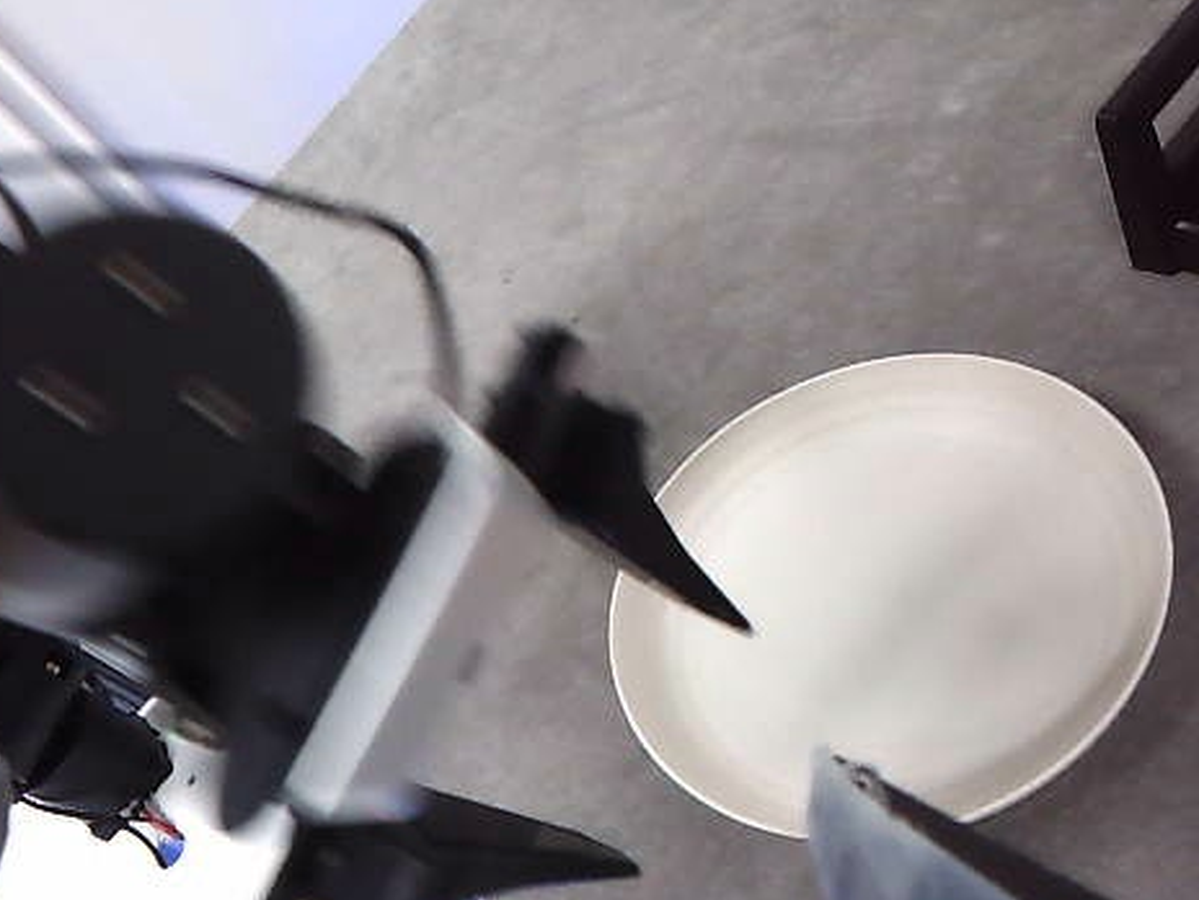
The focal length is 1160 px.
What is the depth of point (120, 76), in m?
1.420
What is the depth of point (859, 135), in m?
0.575
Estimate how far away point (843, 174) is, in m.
0.568
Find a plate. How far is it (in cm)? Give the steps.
Position in the image: (897, 583)
Opposite edges: (609, 621), (1175, 563)
Size in the image = √((1175 - 609)² + (621 - 563)²) = 569 px
Actual size ≈ 19.9 cm
Depth = focal length × actual size / size in the image = 1160 × 19.9 / 569 = 40.6 cm
